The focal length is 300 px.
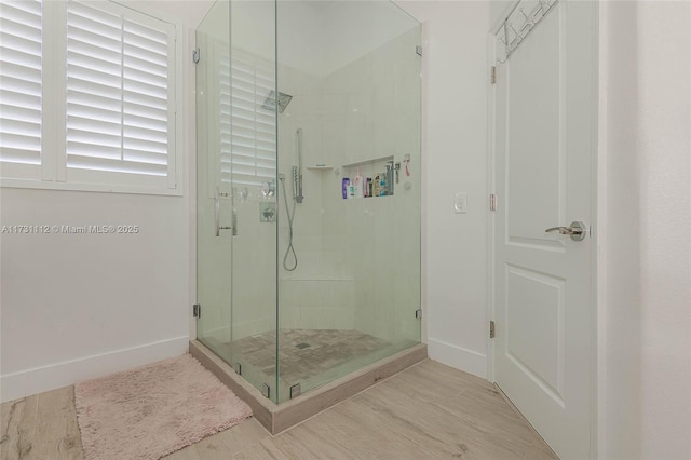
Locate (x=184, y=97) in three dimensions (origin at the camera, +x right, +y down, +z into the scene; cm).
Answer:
(-121, -99, 228)

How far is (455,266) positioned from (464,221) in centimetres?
31

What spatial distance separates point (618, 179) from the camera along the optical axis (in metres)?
1.01

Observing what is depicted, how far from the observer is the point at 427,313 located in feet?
7.39

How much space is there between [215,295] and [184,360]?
1.64ft

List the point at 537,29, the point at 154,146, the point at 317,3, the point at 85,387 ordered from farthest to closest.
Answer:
1. the point at 317,3
2. the point at 154,146
3. the point at 85,387
4. the point at 537,29

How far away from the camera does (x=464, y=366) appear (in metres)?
2.01

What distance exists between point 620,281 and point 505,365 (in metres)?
0.93

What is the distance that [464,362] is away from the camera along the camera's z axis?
2.02 metres

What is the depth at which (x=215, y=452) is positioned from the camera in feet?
4.19

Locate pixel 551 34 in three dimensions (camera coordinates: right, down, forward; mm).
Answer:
(905, -862, 1336)

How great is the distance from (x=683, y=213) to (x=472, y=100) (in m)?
1.40

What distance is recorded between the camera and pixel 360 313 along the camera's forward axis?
2.35m

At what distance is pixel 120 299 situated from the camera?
6.63 feet

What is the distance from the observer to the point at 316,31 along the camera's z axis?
261cm

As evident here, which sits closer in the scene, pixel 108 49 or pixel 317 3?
pixel 108 49

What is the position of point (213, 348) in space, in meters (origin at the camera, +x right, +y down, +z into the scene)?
(-0.93, 0.83, 2.13)

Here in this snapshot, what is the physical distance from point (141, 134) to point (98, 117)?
0.79 feet

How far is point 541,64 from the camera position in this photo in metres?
1.40

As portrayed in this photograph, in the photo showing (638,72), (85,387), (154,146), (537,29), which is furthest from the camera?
(154,146)

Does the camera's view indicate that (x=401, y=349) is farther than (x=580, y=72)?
Yes

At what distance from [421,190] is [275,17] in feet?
4.65

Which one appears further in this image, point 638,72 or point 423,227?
point 423,227
